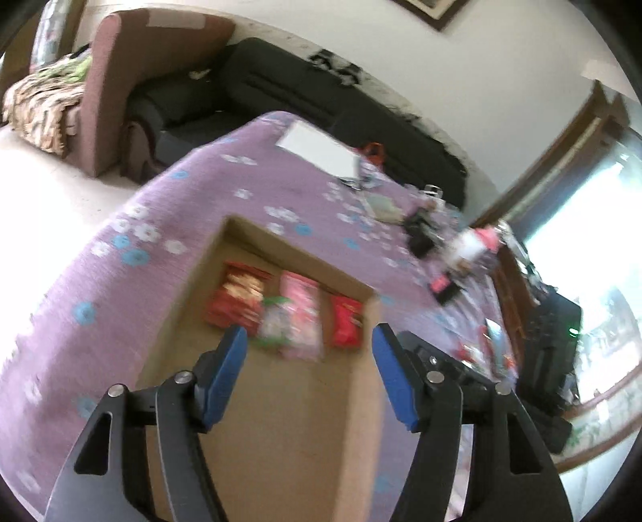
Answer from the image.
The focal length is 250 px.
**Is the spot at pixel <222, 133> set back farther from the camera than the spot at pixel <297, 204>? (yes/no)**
yes

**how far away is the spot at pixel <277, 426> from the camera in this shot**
178 millimeters

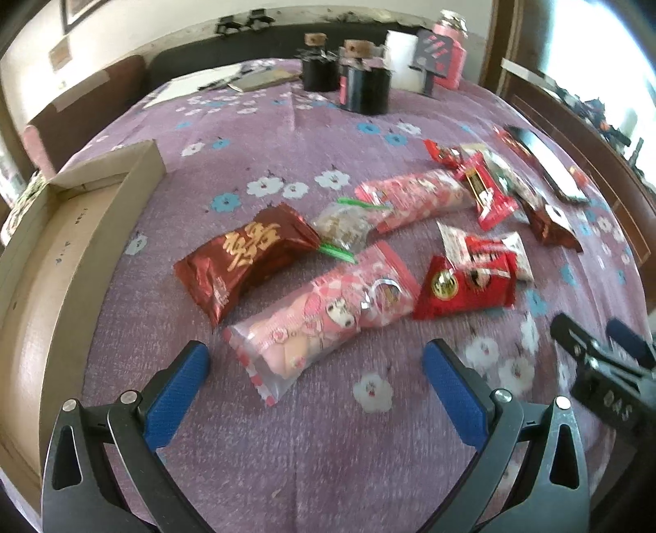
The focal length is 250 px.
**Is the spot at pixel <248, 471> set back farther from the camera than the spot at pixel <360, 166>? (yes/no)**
no

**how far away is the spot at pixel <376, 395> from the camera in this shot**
99 millimeters

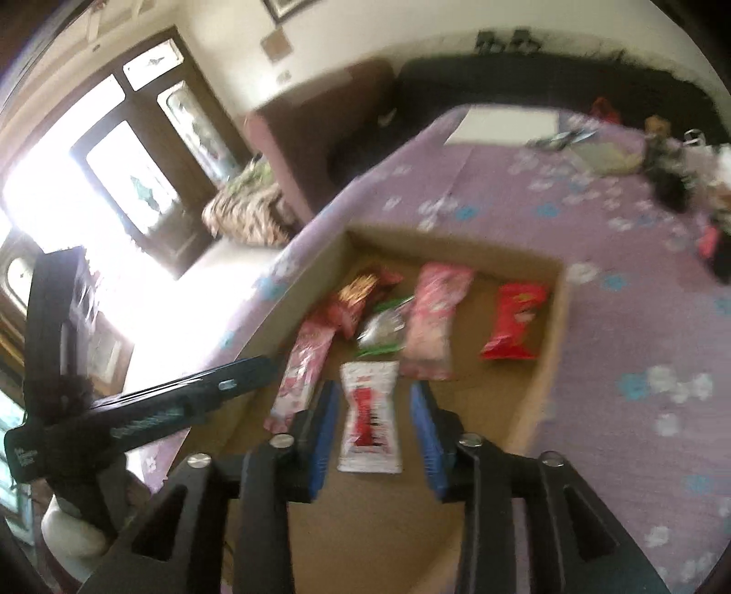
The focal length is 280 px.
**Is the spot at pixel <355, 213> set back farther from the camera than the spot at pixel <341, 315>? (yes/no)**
yes

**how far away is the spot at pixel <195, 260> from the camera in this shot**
2474 millimeters

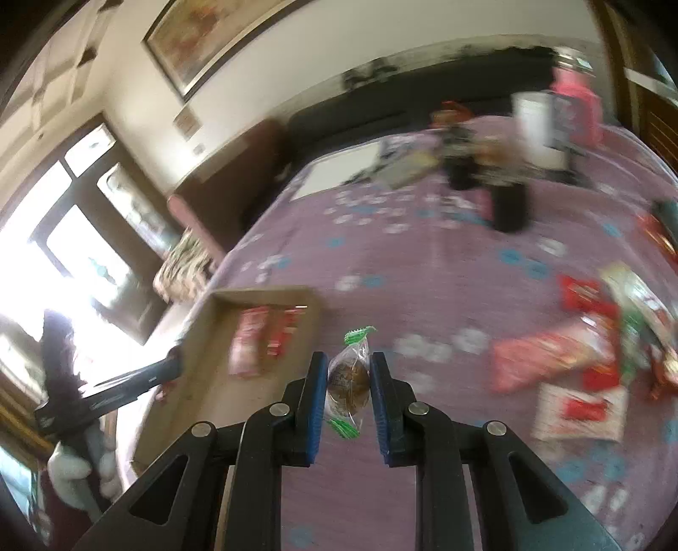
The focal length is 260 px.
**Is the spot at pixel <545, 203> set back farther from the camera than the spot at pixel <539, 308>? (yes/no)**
yes

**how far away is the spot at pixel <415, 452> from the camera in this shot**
65 millimeters

